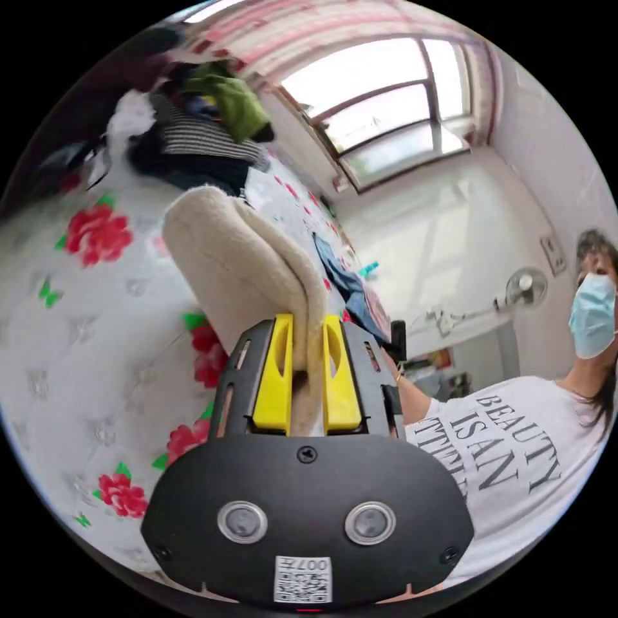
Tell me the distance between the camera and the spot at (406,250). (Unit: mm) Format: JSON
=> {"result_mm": 1838}
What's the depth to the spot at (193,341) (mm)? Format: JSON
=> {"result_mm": 310}
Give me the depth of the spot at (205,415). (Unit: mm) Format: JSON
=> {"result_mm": 268}
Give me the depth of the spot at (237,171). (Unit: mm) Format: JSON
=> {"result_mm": 472}
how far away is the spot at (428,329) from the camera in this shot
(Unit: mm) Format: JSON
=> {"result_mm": 1790}
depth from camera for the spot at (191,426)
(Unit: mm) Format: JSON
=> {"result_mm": 239}
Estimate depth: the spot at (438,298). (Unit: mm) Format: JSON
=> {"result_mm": 1713}
